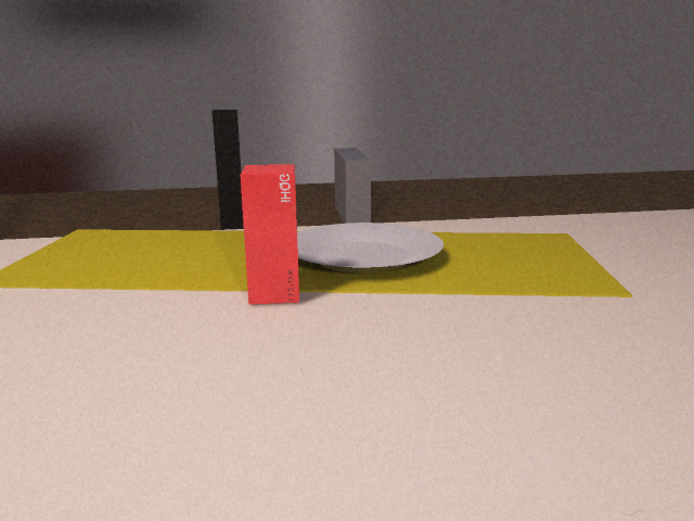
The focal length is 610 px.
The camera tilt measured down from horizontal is 18 deg.
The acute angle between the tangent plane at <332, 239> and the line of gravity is 68 deg.
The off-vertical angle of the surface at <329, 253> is 89 deg.
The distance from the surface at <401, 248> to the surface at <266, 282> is 21.0 cm.
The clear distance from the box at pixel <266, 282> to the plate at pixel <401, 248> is 1.9 cm.
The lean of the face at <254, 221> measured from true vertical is 0 deg.
